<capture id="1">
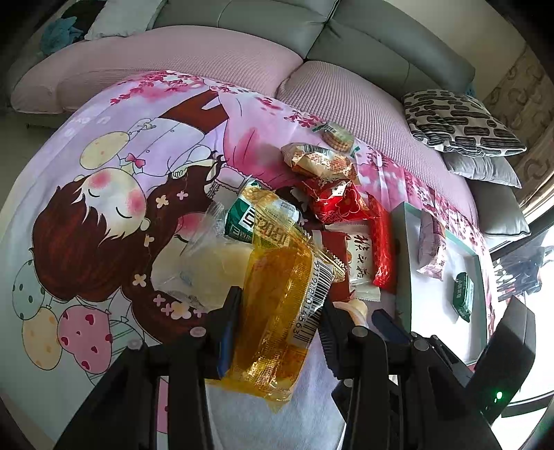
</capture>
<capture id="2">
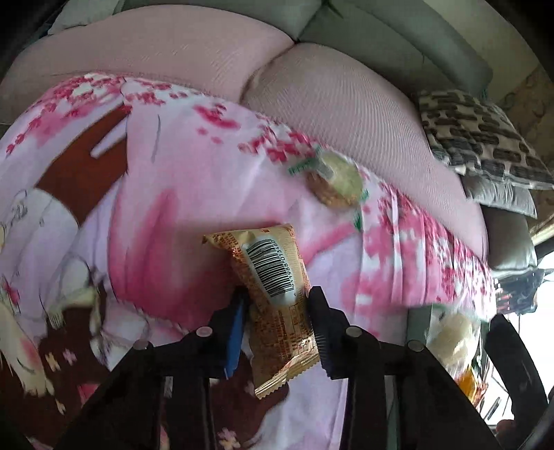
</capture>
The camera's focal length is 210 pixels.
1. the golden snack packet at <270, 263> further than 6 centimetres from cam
yes
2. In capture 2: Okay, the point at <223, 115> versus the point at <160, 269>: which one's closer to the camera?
the point at <160, 269>
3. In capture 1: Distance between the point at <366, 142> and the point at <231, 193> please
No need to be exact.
~32 centimetres
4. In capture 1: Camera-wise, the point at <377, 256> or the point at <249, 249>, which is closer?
the point at <249, 249>
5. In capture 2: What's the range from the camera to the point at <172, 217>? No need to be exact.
~13 centimetres
